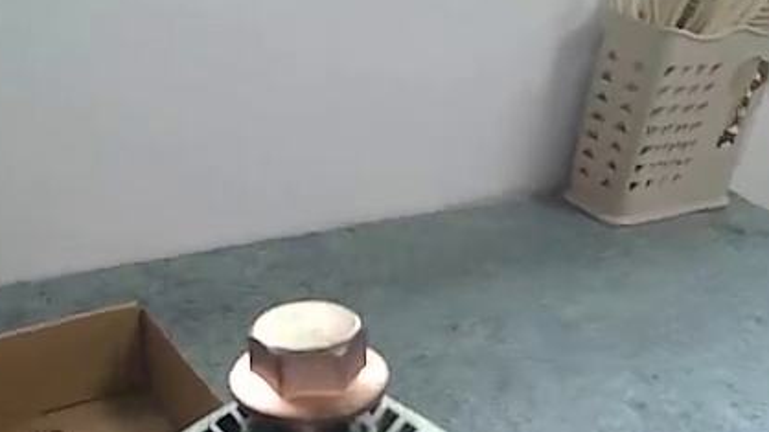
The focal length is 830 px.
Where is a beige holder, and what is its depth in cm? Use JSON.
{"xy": [676, 98], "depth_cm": 61.8}
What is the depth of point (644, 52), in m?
0.60
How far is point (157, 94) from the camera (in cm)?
50.0
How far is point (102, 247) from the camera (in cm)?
53.2
